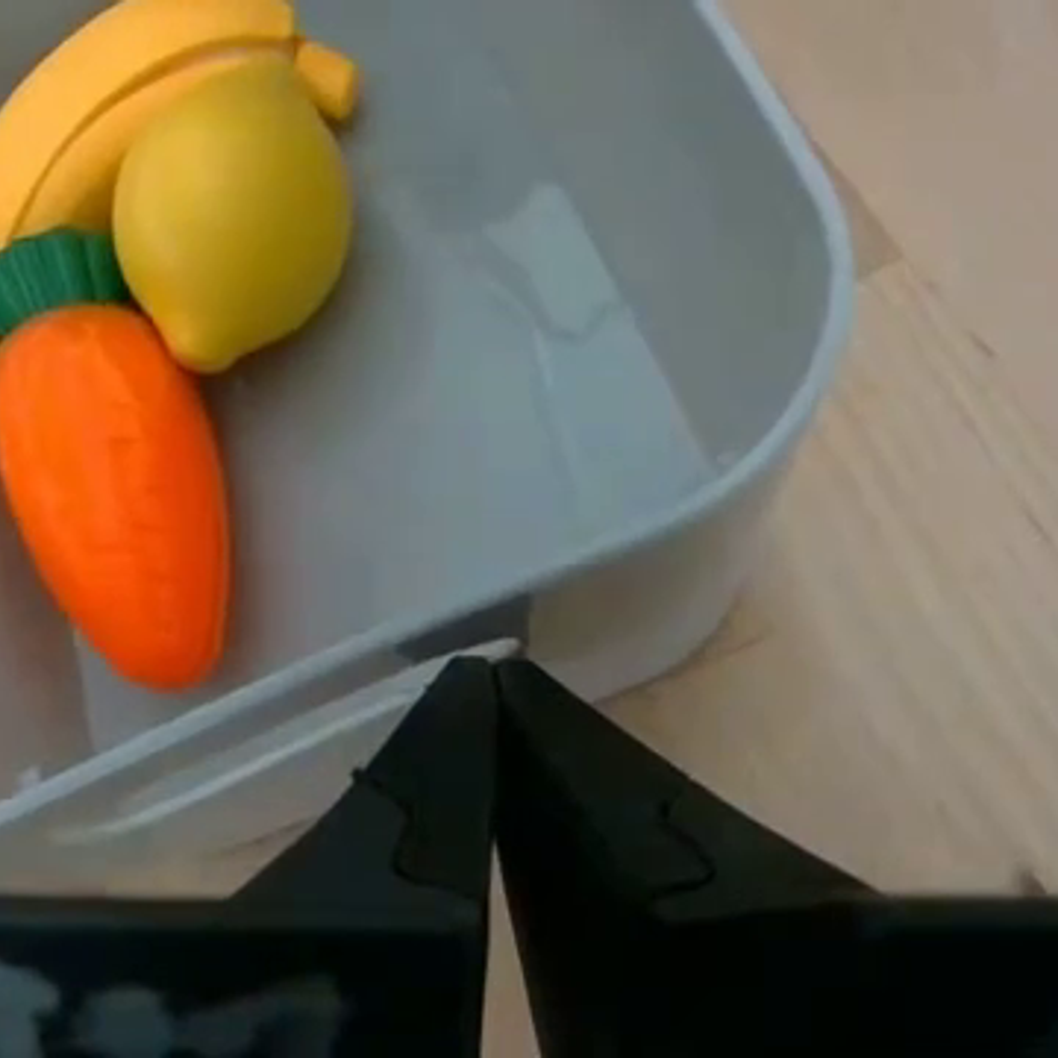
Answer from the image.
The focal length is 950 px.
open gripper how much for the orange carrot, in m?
0.035 meters.
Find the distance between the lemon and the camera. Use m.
0.158 meters.
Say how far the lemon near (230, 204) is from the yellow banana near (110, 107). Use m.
0.039 meters.
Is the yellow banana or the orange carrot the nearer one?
The orange carrot.
